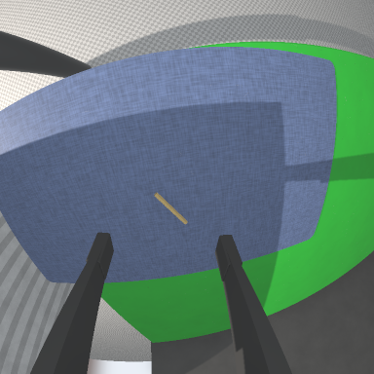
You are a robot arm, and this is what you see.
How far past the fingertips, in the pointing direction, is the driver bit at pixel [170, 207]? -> Projected onto the approach axis, the distance from the fingertips to the driver bit at pixel [170, 207] comes to 3.2 in.
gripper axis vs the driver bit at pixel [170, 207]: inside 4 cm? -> yes
